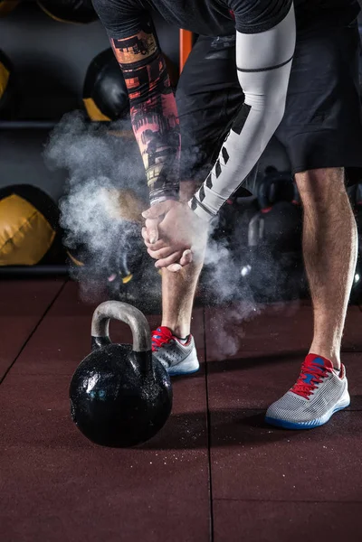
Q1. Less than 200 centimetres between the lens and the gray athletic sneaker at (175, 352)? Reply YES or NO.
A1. NO

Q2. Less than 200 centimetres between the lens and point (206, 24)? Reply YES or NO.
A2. NO

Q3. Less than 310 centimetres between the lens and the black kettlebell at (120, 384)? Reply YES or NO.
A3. YES

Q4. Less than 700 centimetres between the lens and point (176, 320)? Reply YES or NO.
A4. YES

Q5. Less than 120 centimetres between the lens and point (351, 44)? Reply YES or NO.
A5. NO

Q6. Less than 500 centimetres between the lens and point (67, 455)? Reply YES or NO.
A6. YES

